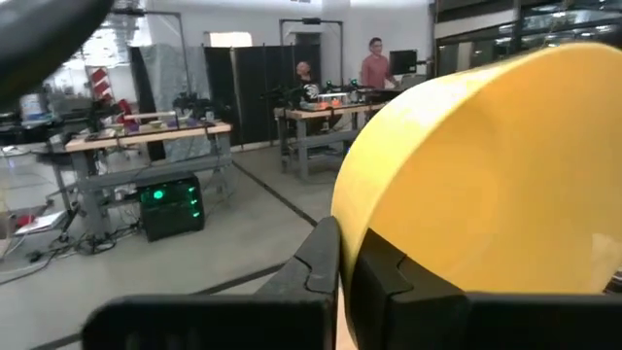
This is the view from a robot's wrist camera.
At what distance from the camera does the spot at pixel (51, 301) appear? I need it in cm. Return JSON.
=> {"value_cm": 189.3}
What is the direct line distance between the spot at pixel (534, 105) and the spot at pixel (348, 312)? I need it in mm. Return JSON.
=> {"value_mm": 99}
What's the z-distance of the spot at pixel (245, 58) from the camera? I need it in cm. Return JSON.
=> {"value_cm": 456.1}
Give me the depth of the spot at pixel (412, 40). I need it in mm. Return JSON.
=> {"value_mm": 5048}
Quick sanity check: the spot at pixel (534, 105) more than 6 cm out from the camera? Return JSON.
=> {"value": true}
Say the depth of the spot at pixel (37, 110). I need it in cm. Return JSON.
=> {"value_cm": 234.4}
